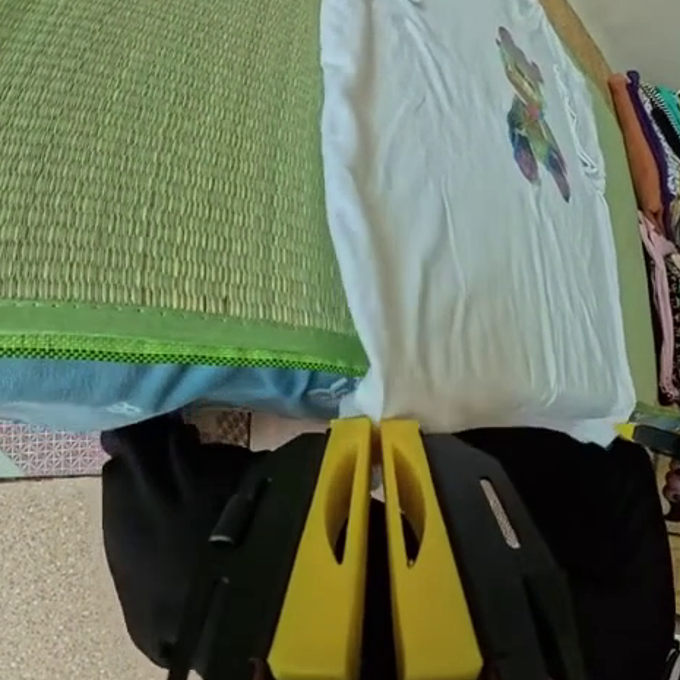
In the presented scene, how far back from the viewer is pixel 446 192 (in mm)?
416

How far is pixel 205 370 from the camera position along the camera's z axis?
0.269m

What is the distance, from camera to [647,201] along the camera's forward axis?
1.095 m

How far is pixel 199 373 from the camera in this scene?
0.270 metres

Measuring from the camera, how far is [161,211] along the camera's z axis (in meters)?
0.243

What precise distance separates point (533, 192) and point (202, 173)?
48.8 centimetres

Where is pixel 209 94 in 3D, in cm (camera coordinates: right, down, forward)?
(-9.6, -18.5, 27.5)

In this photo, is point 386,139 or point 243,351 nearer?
point 243,351

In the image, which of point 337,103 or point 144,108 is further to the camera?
point 337,103

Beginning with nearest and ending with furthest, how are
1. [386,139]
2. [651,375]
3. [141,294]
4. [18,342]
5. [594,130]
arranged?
[18,342] < [141,294] < [386,139] < [594,130] < [651,375]

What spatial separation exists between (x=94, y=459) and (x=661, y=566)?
120.7cm

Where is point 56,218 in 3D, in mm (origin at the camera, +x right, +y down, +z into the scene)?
(-160, -77, 203)

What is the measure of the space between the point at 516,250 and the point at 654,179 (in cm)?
106.3

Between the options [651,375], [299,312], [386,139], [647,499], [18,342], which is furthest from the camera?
[651,375]

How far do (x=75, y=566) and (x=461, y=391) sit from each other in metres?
0.923

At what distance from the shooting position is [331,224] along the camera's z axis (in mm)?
311

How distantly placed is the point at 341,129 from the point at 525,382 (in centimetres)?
34.7

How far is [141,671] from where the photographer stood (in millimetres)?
747

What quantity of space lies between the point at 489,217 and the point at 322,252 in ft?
0.840

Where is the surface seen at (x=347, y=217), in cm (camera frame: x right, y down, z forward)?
(0.5, -9.4, 31.2)

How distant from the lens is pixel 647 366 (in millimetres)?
986

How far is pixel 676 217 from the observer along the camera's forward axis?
1.089 m

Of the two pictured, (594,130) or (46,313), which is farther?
(594,130)
